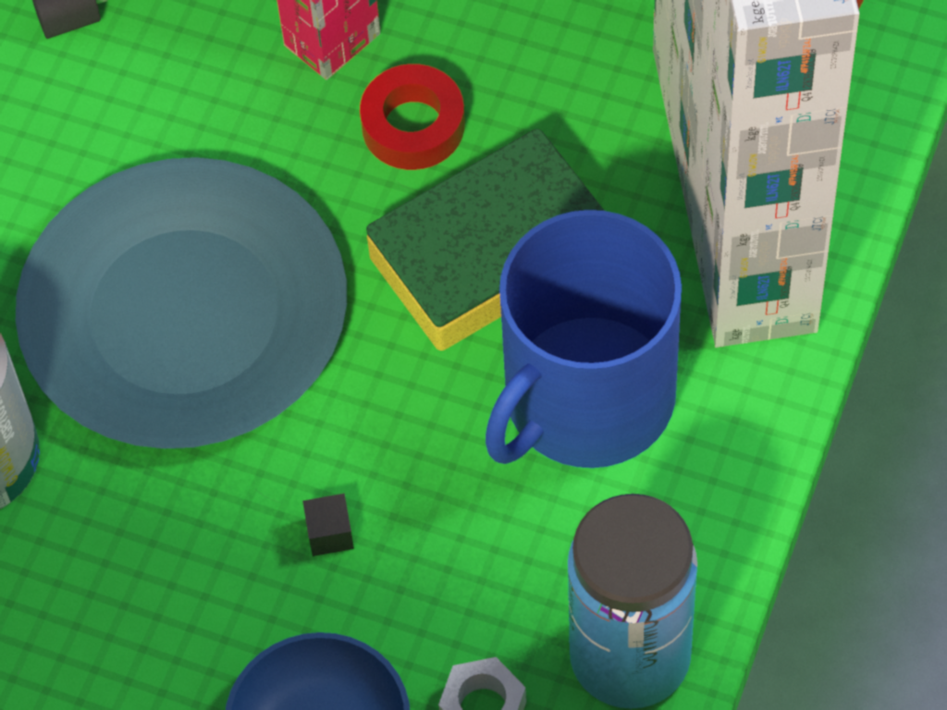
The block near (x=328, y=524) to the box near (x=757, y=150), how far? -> 30cm
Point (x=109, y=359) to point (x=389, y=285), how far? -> 16cm
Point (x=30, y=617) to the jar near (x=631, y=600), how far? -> 34cm
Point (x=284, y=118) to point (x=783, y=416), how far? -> 33cm
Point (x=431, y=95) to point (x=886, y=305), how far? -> 86cm
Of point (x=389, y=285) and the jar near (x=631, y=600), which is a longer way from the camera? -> Point (x=389, y=285)
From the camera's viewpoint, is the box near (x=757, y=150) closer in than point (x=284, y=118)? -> Yes
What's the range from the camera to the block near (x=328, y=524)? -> 161cm
